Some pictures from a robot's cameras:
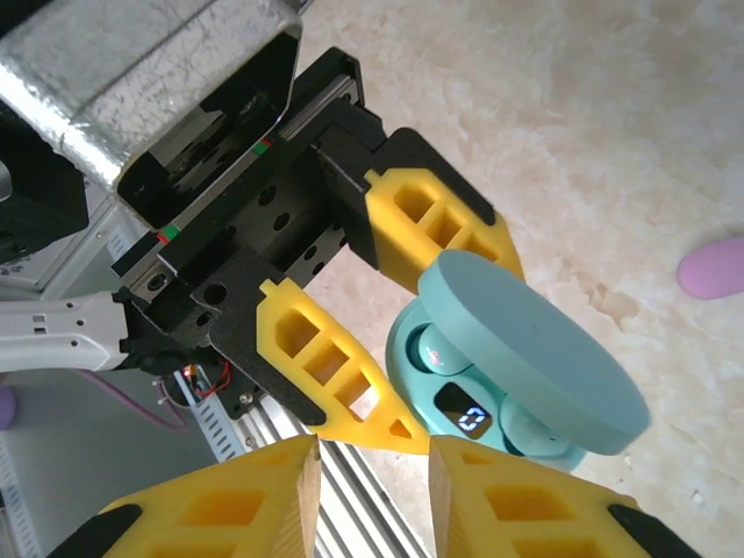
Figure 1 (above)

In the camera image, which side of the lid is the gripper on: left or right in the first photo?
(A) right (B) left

B

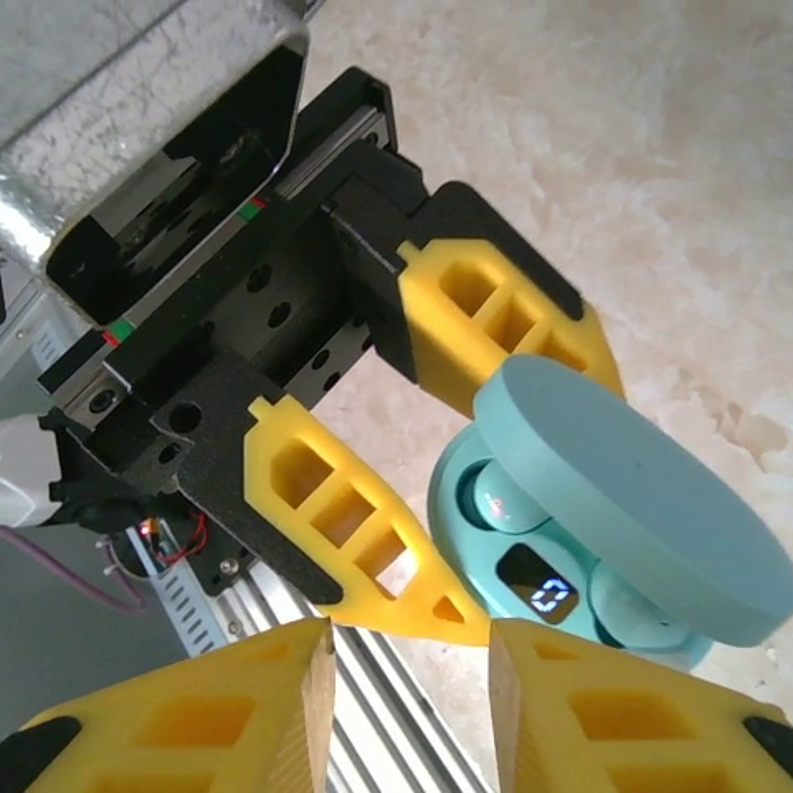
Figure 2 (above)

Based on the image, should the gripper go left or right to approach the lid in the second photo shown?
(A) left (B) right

B

